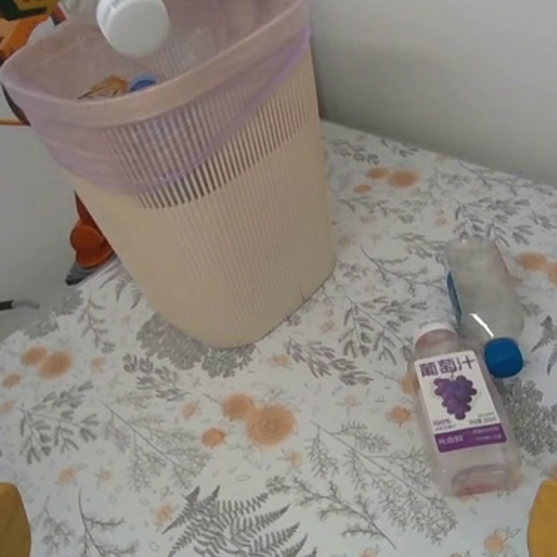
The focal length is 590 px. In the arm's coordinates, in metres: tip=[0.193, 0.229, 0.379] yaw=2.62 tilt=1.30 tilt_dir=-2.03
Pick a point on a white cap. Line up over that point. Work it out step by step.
White cap: at (132, 15)
Spot straight below the gripper: below the picture
Error right in the picture ≈ -0.087 m
Error up in the picture ≈ 0.320 m
Picture right, in the arm's axes = (cos(yaw), sin(yaw)) = (cos(2.62), sin(2.62)) = (-0.867, 0.498)
Picture up, in the arm's axes = (-sin(yaw), cos(yaw)) = (-0.498, -0.867)
Move = error right × picture right + error up × picture up = -0.087 × (-0.867, 0.498) + 0.320 × (-0.498, -0.867) = (-0.084, -0.321) m
Goal = tip + move = (0.193, 0.229) + (-0.084, -0.321) = (0.109, -0.092) m
Length of the move = √((-0.084)² + (-0.321)²) = 0.332 m
Lined up to begin with (within 0.02 m)? 0.332 ≥ 0.02, so no
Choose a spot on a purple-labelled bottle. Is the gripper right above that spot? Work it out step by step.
Purple-labelled bottle: at (465, 412)
Spot straight below the gripper: below the picture
Error right in the picture ≈ 0.082 m
Error up in the picture ≈ 0.239 m
Picture right, in the arm's axes = (cos(yaw), sin(yaw)) = (cos(2.62), sin(2.62)) = (-0.867, 0.498)
Picture up, in the arm's axes = (-sin(yaw), cos(yaw)) = (-0.498, -0.867)
Move = error right × picture right + error up × picture up = 0.082 × (-0.867, 0.498) + 0.239 × (-0.498, -0.867) = (-0.190, -0.166) m
Goal = tip + move = (0.193, 0.229) + (-0.190, -0.166) = (0.003, 0.063) m
Length of the move = √((-0.190)² + (-0.166)²) = 0.252 m
Lined up (within 0.02 m)? 0.252 ≥ 0.02, so no
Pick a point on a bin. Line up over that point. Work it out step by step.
Bin: at (192, 167)
Spot straight below the gripper: below the picture
Error right in the picture ≈ -0.100 m
Error up in the picture ≈ 0.372 m
Picture right, in the arm's axes = (cos(yaw), sin(yaw)) = (cos(2.62), sin(2.62)) = (-0.867, 0.498)
Picture up, in the arm's axes = (-sin(yaw), cos(yaw)) = (-0.498, -0.867)
Move = error right × picture right + error up × picture up = -0.100 × (-0.867, 0.498) + 0.372 × (-0.498, -0.867) = (-0.099, -0.372) m
Goal = tip + move = (0.193, 0.229) + (-0.099, -0.372) = (0.094, -0.143) m
Length of the move = √((-0.099)² + (-0.372)²) = 0.385 m
Lined up to begin with (within 0.02 m)? 0.385 ≥ 0.02, so no
